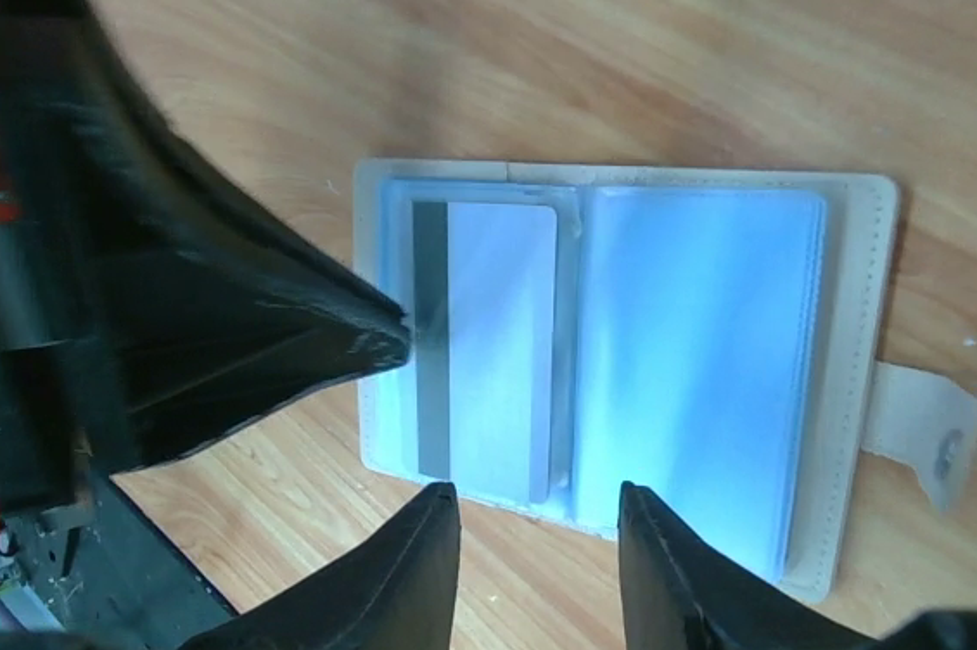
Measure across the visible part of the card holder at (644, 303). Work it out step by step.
Actual span ≈ 15.9 cm
Edges: (391, 372), (962, 391)
Apparent span = √((962 − 391)² + (391 − 372)²) = 571 px
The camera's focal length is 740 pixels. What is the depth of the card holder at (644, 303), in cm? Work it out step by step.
Distance = focal length × actual span / apparent span = 740 × 15.9 / 571 = 20.6 cm
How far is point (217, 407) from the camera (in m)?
0.189
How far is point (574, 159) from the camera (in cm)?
20.0
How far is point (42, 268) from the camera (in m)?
0.124
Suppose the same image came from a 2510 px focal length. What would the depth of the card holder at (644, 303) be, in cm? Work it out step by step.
Distance = focal length × actual span / apparent span = 2510 × 15.9 / 571 = 69.9 cm
